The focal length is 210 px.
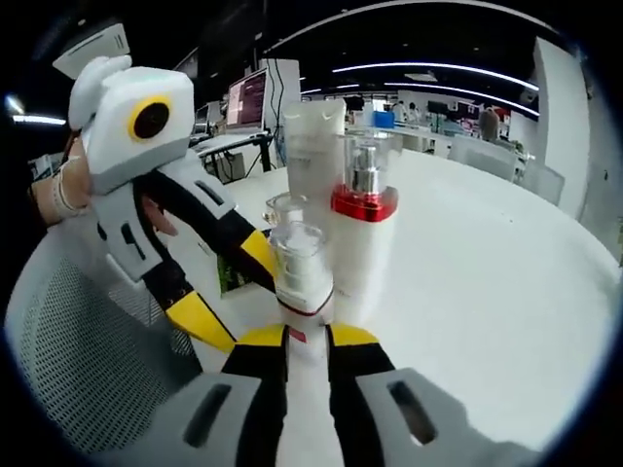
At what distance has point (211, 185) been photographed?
0.132m

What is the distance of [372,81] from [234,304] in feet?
19.575

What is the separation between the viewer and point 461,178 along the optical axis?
564 mm

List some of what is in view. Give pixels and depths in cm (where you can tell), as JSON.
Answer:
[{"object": "red-collared pump bottle", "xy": [362, 242], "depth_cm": 12.0}, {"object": "small bottle", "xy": [302, 276], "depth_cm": 10.0}, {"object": "jar", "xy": [285, 210]}, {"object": "tube", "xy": [314, 156], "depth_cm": 13.6}, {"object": "lit monitor", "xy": [247, 102], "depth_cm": 62.4}]

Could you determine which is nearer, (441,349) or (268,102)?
(441,349)

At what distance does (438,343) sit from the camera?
14.6 cm

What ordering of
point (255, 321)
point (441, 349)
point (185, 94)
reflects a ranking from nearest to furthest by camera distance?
point (185, 94) → point (441, 349) → point (255, 321)

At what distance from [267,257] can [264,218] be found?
257 mm

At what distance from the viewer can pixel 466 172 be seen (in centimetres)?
63.7

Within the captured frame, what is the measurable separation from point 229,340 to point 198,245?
27.1cm

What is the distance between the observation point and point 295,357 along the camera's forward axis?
0.155 metres

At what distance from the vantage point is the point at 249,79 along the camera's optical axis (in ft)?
1.910

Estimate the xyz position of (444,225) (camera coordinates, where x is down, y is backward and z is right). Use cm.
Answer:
(-1.5, -32.0, 24.7)

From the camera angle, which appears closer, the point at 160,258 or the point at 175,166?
the point at 160,258

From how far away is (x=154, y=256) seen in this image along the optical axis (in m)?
0.087

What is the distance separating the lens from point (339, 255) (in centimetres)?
13.3

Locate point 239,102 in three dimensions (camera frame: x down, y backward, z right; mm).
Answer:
(-525, -667, -281)

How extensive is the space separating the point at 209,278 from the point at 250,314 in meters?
0.090
